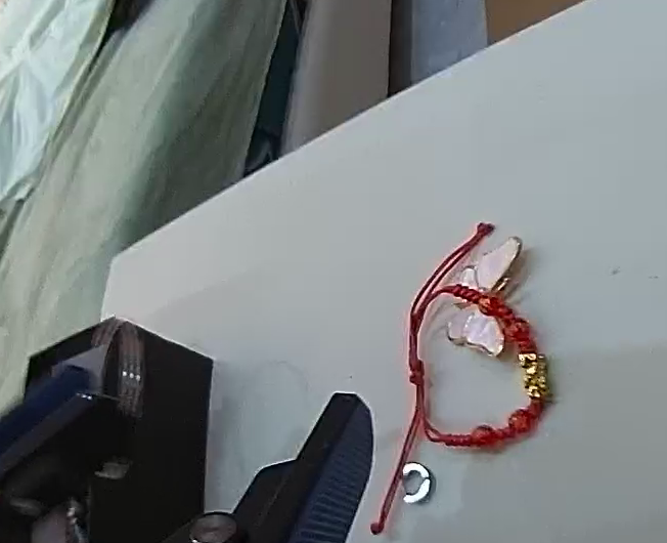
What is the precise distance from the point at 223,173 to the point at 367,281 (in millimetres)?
347

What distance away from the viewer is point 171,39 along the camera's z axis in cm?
60.2

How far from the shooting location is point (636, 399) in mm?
158

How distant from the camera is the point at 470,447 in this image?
19.2 centimetres

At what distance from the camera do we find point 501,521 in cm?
17.4

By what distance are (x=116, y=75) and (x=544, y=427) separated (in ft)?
2.09

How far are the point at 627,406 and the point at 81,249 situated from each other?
0.45 metres

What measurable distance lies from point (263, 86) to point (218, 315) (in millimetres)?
392

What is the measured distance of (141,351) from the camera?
27.4 cm

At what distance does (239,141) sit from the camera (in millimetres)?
599

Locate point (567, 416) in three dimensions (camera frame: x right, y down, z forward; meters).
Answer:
(0.067, 0.043, 0.172)

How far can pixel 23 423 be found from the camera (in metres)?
0.19

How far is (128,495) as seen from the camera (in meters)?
0.24

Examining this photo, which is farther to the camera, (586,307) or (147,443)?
(147,443)

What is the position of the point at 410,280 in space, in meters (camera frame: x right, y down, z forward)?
(0.029, 0.003, 0.237)

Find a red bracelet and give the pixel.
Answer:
(482,351)

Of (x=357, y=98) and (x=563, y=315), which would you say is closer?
(x=563, y=315)

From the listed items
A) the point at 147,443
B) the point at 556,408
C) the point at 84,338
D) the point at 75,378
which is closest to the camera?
the point at 556,408
